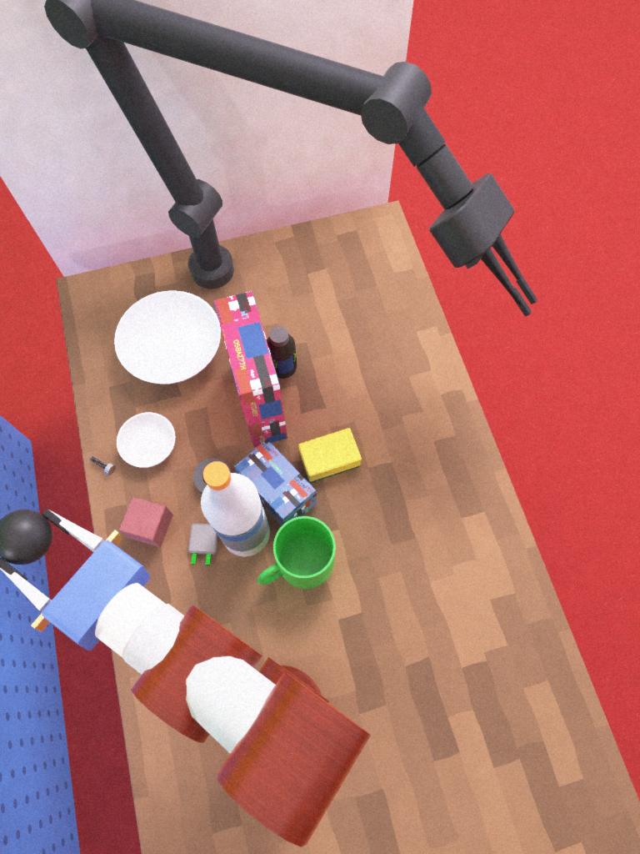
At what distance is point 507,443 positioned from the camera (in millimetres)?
1786

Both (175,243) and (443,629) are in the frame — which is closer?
(443,629)

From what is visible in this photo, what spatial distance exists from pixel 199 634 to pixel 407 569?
1.416ft

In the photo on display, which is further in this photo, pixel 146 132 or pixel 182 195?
pixel 182 195

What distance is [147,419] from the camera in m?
1.09

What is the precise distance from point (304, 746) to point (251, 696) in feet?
0.27

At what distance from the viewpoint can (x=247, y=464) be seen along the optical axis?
1.00 meters

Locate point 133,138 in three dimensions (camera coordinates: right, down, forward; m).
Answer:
(-0.304, -0.470, 1.072)

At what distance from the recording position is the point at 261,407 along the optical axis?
95.2 centimetres

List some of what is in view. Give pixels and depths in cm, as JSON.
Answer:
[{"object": "bottle", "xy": [234, 510], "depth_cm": 82.5}, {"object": "block", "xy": [146, 522], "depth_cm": 98.6}]

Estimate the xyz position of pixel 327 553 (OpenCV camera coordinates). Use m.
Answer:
(0.012, 0.195, 1.018)

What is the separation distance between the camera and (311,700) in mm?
552

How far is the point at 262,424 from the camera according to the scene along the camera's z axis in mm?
1011

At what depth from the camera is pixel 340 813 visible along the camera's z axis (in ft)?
2.92

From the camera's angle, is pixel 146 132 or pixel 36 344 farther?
pixel 36 344

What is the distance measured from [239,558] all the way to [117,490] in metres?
0.23

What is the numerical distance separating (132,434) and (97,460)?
0.227ft

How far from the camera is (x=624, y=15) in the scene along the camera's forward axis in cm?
240.3
